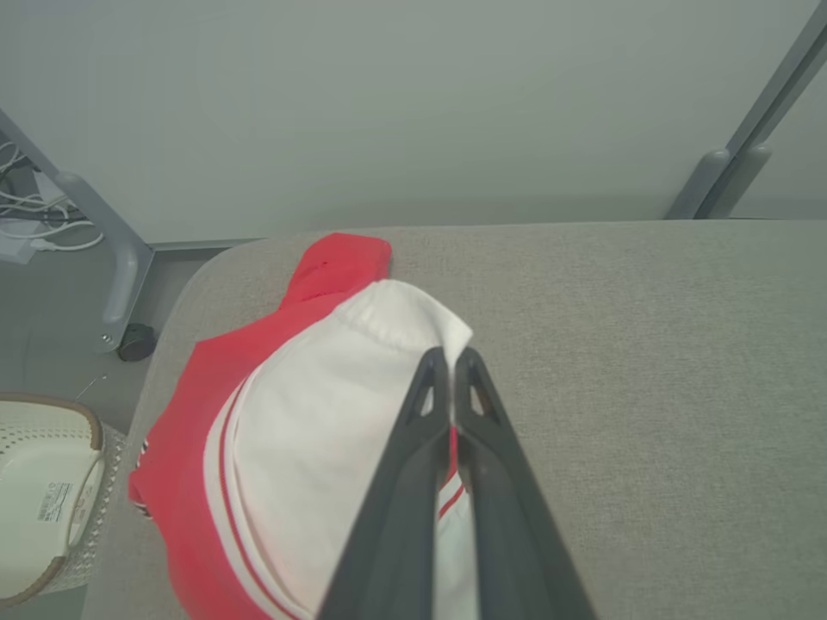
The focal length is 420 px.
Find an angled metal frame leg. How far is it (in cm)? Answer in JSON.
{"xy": [133, 252], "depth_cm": 72.9}
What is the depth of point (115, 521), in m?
0.273
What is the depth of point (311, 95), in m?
0.507
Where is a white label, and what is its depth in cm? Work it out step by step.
Location: (57, 493)
Opposite edges: (45, 521), (61, 482)
Size in pixels = sqrt((61 - 45)^2 + (521 - 482)^2) = 42 px
True size ≈ 5.0 cm
Depth = focal length * true size / size in pixels = 420 * 5.0 / 42 = 50.0 cm
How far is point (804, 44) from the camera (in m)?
0.487
